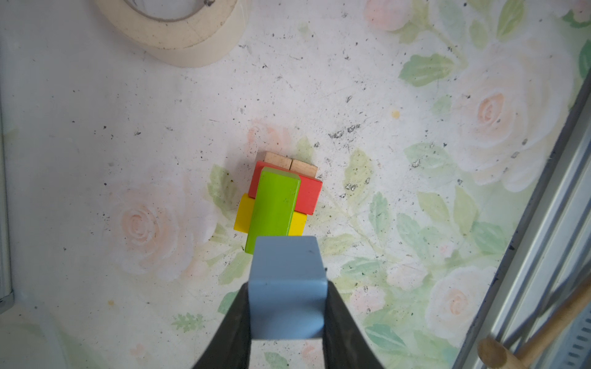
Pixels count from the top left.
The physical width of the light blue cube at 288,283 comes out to three centimetres.
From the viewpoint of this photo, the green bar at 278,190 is fifteen centimetres away.
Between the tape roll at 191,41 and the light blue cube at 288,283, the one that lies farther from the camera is the tape roll.
